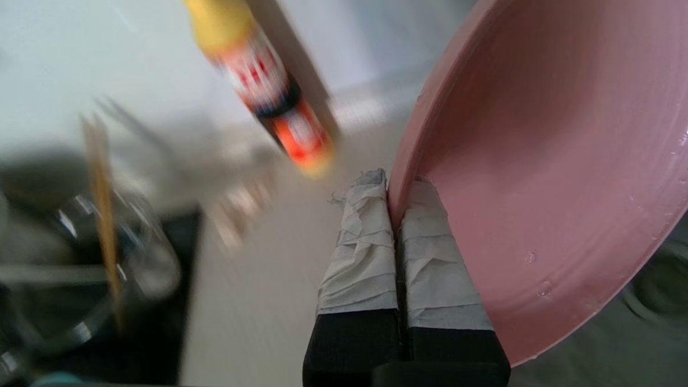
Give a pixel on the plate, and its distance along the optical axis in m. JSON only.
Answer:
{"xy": [558, 162], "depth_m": 0.179}

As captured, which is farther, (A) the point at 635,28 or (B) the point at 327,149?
(B) the point at 327,149

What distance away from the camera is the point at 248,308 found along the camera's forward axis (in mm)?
385

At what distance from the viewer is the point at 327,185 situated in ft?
1.434

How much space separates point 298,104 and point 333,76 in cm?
7.0

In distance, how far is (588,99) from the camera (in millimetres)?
166

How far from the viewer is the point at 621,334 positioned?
0.426 m

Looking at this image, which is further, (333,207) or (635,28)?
(333,207)

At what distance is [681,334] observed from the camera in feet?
1.341

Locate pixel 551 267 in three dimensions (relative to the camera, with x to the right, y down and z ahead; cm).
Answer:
(11.1, 4.0, 20.0)

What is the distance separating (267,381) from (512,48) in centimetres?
33.1

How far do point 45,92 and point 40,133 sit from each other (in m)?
0.073

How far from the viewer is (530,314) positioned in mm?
191

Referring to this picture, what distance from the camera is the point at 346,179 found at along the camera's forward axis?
0.432 m

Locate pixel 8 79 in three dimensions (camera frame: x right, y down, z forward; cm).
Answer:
(-37.2, -12.6, 43.0)

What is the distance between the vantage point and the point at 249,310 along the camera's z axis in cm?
38.4

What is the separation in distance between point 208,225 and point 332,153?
175 mm

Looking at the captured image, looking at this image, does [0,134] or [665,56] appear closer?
[665,56]
